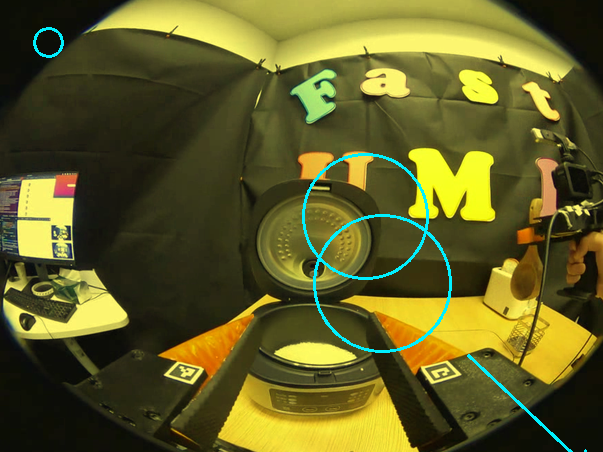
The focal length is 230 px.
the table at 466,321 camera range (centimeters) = 47
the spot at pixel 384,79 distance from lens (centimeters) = 76
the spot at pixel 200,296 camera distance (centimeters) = 88
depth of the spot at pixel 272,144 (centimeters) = 99
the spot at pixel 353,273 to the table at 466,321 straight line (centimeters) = 48
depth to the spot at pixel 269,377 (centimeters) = 19
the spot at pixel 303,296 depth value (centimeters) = 37
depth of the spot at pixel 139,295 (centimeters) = 67
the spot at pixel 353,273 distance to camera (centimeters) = 38
